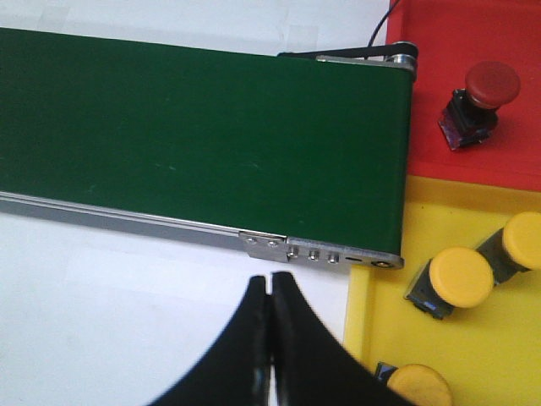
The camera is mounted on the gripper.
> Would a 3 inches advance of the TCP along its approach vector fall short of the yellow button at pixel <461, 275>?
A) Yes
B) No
A) Yes
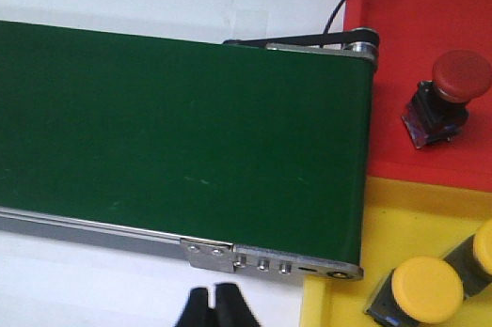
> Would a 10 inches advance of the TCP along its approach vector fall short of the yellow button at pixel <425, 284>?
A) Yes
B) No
B) No
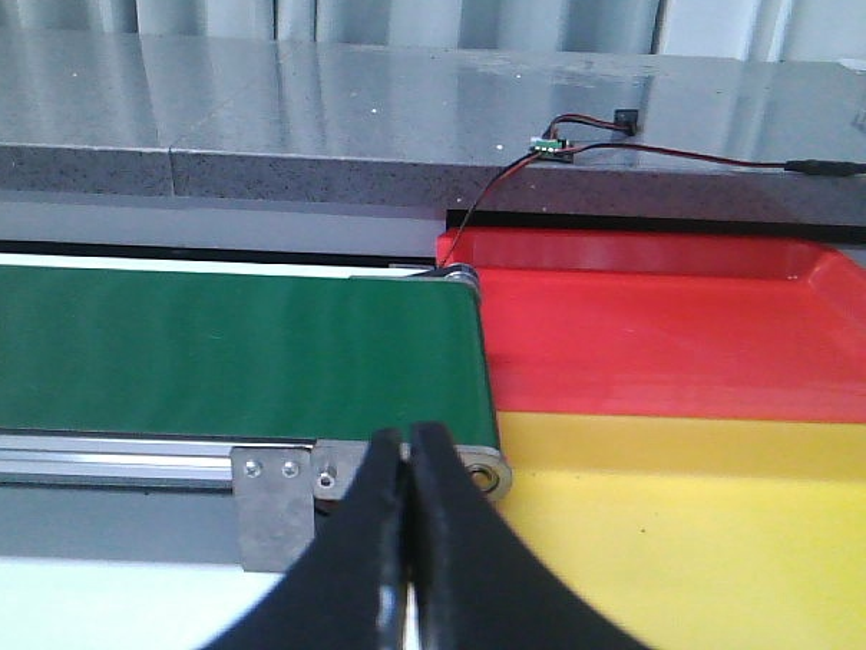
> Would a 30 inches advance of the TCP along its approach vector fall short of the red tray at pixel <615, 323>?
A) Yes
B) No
B) No
